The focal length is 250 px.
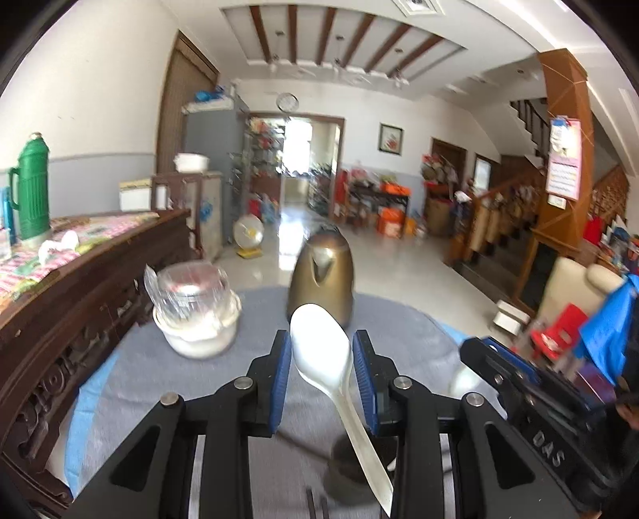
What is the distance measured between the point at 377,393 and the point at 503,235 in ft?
11.306

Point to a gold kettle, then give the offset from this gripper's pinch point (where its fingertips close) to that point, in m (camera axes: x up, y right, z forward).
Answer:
[323,275], offset (0.032, 0.009, 0.324)

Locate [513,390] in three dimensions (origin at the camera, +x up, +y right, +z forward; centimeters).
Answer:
(-5.6, 9.4, 8.0)

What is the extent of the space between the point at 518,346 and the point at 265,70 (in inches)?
176.54

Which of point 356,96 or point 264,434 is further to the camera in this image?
point 356,96

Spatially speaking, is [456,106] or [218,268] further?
[456,106]

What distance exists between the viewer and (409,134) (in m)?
3.696

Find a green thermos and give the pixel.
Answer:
(29, 187)

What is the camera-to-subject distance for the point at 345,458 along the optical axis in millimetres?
253

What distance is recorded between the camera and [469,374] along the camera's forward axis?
0.398 metres

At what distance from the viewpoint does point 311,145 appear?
3.937 meters

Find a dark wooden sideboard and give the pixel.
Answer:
[80,288]

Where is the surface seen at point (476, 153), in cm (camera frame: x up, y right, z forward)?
(245.3, 321.5, 380.9)

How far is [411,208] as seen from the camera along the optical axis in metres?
4.250

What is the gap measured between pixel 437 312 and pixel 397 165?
3.184 metres

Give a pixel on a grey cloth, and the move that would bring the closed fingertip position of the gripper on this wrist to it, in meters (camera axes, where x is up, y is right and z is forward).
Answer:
(167, 383), offset (-0.146, -0.249, 0.190)

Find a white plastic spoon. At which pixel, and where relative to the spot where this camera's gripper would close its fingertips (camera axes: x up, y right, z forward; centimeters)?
(323,351), offset (-0.4, 0.3, -1.4)

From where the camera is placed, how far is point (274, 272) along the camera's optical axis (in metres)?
2.147

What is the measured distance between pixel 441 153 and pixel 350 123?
5.999ft

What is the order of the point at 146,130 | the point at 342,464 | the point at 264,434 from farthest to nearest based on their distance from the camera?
the point at 146,130, the point at 342,464, the point at 264,434

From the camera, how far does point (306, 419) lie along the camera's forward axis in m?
0.312

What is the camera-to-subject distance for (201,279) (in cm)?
37.2
